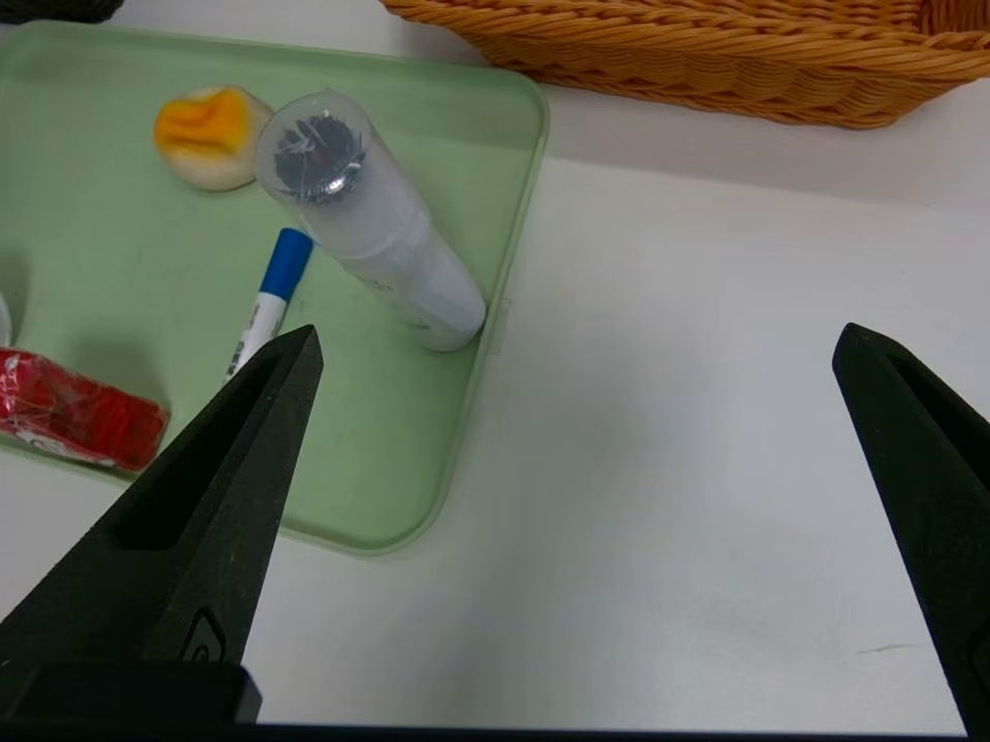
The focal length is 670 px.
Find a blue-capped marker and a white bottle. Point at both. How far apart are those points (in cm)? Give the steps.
Blue-capped marker: at (286, 269), depth ≈ 35.3 cm
White bottle: at (331, 173), depth ≈ 19.7 cm
Gap in the image plane ≈ 6.8 cm
Depth gap = 35.3 - 19.7 = 15.6 cm
Straight-line distance = √(gap in the image plane² + depth gap²) = √(6.8² + 15.6²) = 17.0 cm
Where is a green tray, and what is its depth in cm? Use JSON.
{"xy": [125, 256], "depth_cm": 38.8}
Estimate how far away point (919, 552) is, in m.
0.091
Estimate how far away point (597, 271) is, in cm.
34.2
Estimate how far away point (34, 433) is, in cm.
28.1
